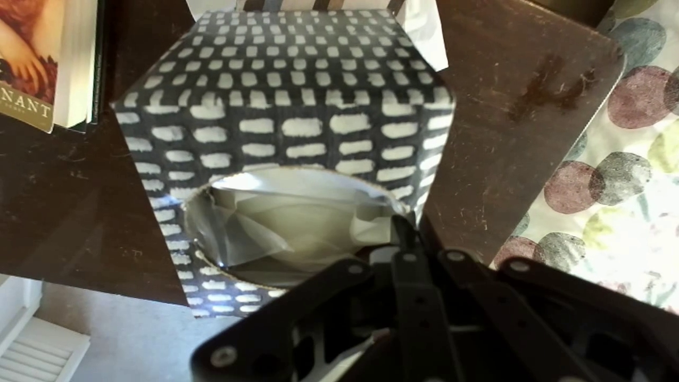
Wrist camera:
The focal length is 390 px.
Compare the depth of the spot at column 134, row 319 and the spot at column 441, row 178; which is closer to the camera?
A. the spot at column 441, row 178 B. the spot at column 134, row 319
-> A
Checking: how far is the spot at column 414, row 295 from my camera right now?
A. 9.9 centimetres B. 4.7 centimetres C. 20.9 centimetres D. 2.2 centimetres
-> A
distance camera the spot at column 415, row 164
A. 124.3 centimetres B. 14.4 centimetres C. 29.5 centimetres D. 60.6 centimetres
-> B
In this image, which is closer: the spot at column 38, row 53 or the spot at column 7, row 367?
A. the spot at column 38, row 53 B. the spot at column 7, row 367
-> A
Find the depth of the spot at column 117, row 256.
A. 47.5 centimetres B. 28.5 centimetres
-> A
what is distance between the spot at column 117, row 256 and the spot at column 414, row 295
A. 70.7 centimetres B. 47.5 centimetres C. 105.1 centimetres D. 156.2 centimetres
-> B
